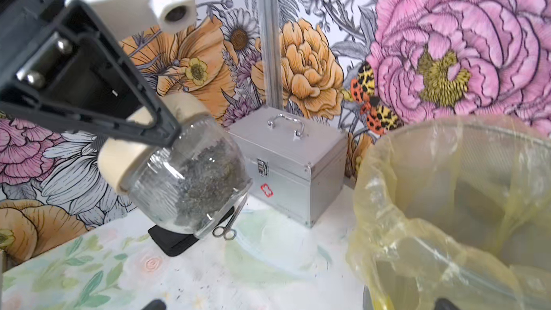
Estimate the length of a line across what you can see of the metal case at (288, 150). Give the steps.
Real span ~ 20.7 cm
Endpoints: (264, 200), (305, 118)
Span in the image = sqrt((305 - 264)**2 + (200 - 118)**2) = 92 px
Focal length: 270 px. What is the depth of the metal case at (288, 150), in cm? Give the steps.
Distance = focal length * real span / span in the image = 270 * 20.7 / 92 = 60.8 cm
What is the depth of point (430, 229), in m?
0.233
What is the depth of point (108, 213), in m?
0.659
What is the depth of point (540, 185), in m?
0.315
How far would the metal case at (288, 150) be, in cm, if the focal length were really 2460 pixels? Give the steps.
Distance = focal length * real span / span in the image = 2460 * 20.7 / 92 = 553.5 cm
